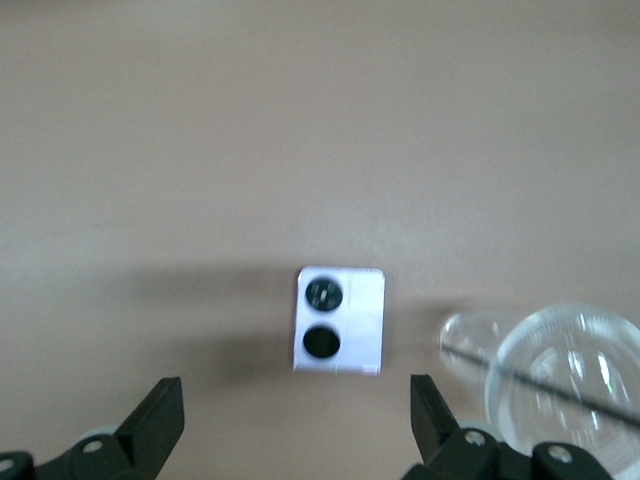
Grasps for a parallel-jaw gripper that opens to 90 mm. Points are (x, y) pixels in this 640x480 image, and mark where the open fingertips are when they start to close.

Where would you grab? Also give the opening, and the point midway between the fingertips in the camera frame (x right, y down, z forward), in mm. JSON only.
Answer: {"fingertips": [[287, 317], [390, 322]], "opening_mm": 90, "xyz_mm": [15, 68, 339]}

